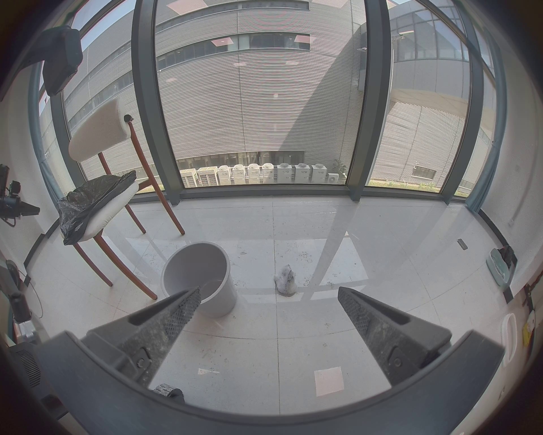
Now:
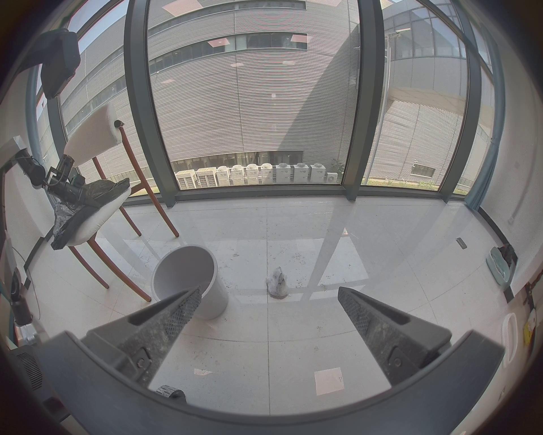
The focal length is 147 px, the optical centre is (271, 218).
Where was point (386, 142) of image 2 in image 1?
[388, 143]
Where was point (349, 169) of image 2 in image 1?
[354, 170]
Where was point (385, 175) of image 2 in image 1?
[387, 176]
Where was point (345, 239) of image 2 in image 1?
[348, 239]
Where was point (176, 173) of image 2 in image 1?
[180, 171]
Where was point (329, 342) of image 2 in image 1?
[337, 338]
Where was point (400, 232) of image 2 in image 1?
[403, 232]
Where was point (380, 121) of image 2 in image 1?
[383, 122]
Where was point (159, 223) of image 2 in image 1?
[164, 221]
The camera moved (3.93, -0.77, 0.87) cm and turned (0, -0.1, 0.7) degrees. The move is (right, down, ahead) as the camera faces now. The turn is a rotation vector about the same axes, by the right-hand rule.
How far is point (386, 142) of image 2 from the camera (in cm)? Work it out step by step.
Match in image 1: (388, 143)
Lens distortion: too large to triangulate
Depth by eye ≈ 86.9 cm
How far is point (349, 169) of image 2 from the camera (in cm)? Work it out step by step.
Match in image 1: (354, 170)
Lens distortion: too large to triangulate
Depth by eye ≈ 97.3 cm
